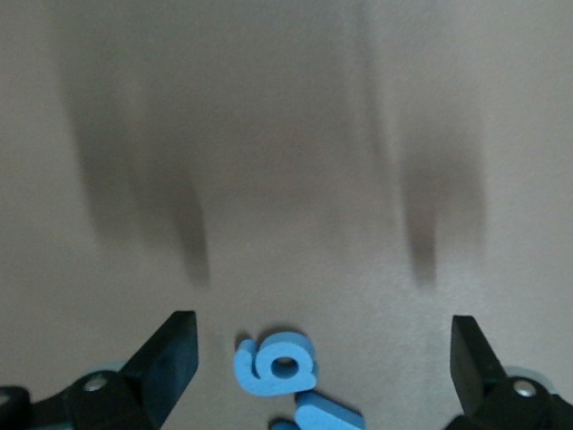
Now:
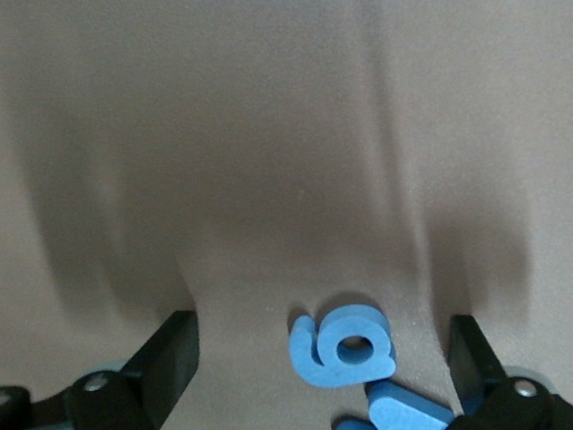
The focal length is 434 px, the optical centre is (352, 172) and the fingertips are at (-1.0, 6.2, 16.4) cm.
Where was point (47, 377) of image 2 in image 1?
[47, 376]
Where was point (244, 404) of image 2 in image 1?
[199, 407]
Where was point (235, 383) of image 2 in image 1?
[192, 390]
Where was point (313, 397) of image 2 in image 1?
[253, 403]
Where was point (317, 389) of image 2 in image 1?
[256, 397]
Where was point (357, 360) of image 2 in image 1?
[287, 375]
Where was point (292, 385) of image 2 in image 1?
[237, 393]
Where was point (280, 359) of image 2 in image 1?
[228, 372]
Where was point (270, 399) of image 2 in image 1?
[220, 403]
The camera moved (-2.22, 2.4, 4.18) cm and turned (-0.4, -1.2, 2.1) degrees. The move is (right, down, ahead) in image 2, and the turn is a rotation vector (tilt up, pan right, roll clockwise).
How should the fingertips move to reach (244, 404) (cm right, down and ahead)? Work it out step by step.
In image 1: (199, 407)
Lens distortion: small
Without the rotation = (199, 407) rotated by (0.4, 1.2, -2.1) degrees = (218, 407)
Parallax in x = 218 − 244 = -26 px
Pixels from centre = 218 − 352 = -134 px
Depth = (focal length × move right − pixels from centre × move ahead) / parallax = (434 × (-2.22) − (-134) × 4.18) / (-26) = (-963.48 − (-560.12)) / (-26) = -403.36 / (-26) = 15.5 cm
Right of the camera = (x − centre x) × depth / focal length = (244 − 352) × 15.5 / 434 = -3.9 cm
Down from the camera = (y − centre y) × depth / focal length = (404 − 172) × 15.5 / 434 = 8.3 cm
Offset = (right, down, depth) − fingertips = (-3.9, 8.3, 15.5) − (-1.0, 6.2, 16.4) = (-2.9, 2.1, -0.9) cm
Would closing now pinch that exact spot? no
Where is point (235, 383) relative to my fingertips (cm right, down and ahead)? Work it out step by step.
In image 1: (192, 390)
Lens distortion: small
Without the rotation = (192, 390) rotated by (0.4, 1.2, -2.1) degrees = (211, 390)
Parallax in x = 211 − 235 = -24 px
Pixels from centre = 211 − 352 = -141 px
Depth = (focal length × move right − pixels from centre × move ahead) / parallax = (434 × (-2.22) − (-141) × 4.18) / (-24) = (-963.48 − (-589.38)) / (-24) = -374.1 / (-24) = 15.6 cm
Right of the camera = (x − centre x) × depth / focal length = (235 − 352) × 15.6 / 434 = -4.2 cm
Down from the camera = (y − centre y) × depth / focal length = (383 − 172) × 15.6 / 434 = 7.6 cm
Offset = (right, down, depth) − fingertips = (-4.2, 7.6, 15.6) − (-1.0, 6.2, 16.4) = (-3.2, 1.4, -0.8) cm
Would closing now pinch that exact spot? maybe
